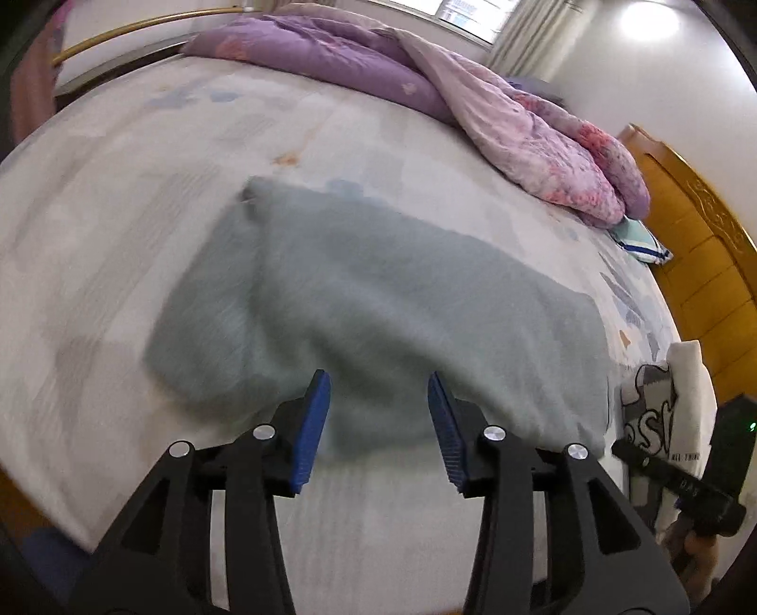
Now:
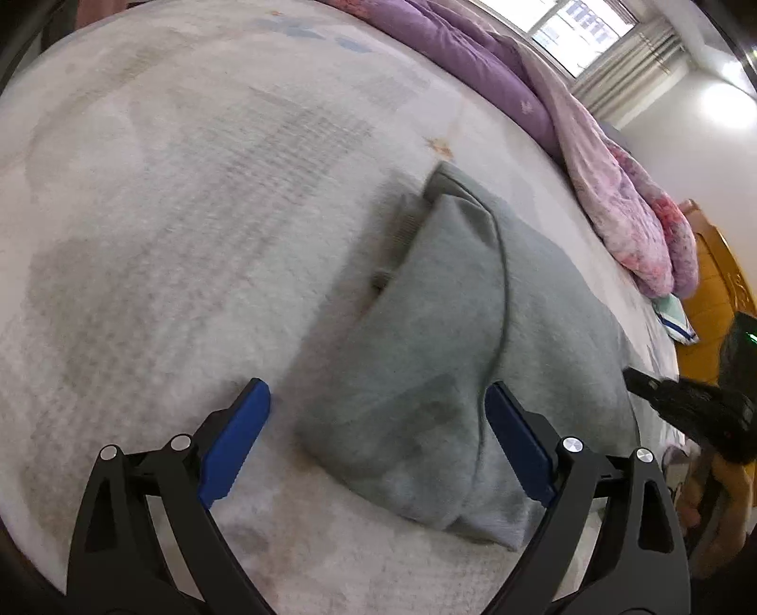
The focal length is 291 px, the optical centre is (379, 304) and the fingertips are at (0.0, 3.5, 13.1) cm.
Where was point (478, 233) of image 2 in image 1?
[252, 218]
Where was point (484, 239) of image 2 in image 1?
[252, 222]
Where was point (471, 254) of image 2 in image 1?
[235, 237]
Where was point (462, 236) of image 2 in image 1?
[231, 228]
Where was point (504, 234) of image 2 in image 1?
[272, 211]
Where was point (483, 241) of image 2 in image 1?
[250, 224]
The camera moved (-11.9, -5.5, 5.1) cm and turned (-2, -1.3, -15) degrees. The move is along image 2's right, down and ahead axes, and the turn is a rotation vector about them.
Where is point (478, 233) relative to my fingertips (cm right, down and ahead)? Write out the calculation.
Same point in image 1: (252, 218)
Lens distortion: too large to triangulate
Depth ≈ 14.0 cm
Right of the camera ≈ 5.1 cm
Down from the camera ≈ -3.7 cm
From the fingertips = (right, down, depth) − fingertips = (5.1, -3.7, 14.0) − (0.0, 3.5, 13.1) = (5.1, -7.2, 0.9) cm
Would the fingertips close on that exact spot? no
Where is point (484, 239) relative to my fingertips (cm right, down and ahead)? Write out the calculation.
Same point in image 1: (252, 222)
Lens distortion: too large to triangulate
Depth ≈ 13.9 cm
Right of the camera ≈ 5.3 cm
Down from the camera ≈ -3.4 cm
From the fingertips = (right, down, depth) − fingertips = (5.3, -3.4, 13.9) − (0.0, 3.5, 13.1) = (5.3, -6.9, 0.8) cm
Would the fingertips close on that exact spot? no
